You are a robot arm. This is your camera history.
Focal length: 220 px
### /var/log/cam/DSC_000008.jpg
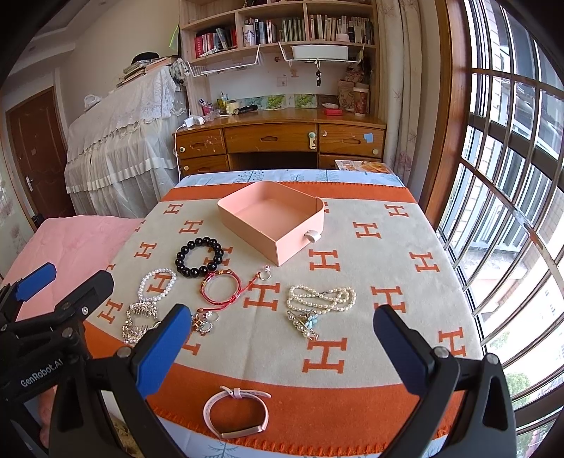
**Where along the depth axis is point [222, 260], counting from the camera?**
33.7 centimeters

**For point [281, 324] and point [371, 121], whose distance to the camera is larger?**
point [371, 121]

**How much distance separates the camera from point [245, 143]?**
105.5 centimeters

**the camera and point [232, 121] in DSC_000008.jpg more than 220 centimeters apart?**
no

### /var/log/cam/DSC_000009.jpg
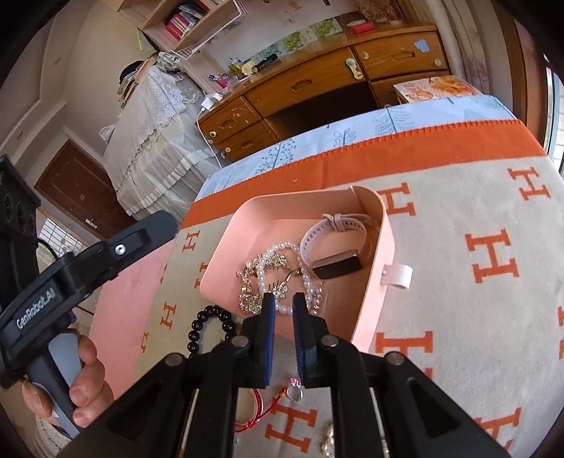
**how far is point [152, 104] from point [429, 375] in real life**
150.2 centimeters

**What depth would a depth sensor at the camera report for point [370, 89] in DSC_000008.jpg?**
102.1 centimeters

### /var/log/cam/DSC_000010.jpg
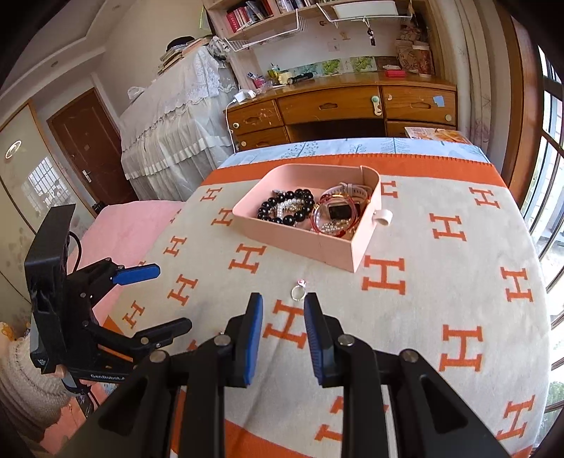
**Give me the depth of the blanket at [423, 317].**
16.1 centimeters

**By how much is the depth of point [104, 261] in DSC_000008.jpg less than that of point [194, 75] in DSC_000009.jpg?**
34.5 centimeters

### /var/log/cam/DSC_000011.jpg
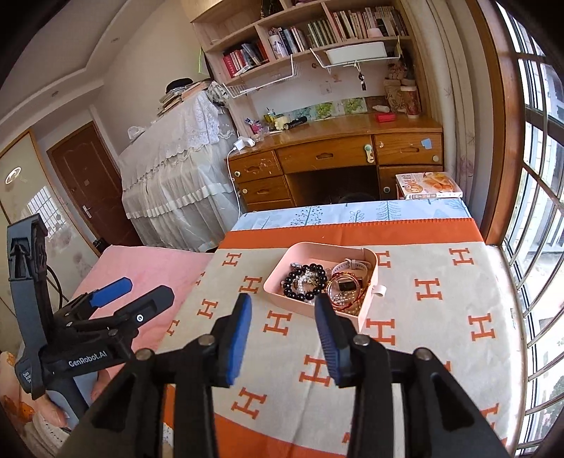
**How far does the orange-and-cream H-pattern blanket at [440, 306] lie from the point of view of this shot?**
26.4 centimeters

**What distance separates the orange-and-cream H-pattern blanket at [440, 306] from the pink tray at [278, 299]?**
27.5 centimeters

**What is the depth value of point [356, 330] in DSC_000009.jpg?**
11.2 centimeters

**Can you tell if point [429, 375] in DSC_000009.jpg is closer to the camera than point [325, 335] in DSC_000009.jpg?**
no

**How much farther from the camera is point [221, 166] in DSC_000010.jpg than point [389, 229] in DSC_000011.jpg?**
12.1 centimeters

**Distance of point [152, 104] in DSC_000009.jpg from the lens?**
91.2 centimeters

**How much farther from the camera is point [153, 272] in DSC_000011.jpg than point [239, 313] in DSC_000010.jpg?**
64.8 centimeters

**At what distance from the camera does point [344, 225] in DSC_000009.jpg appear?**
20.3 centimeters

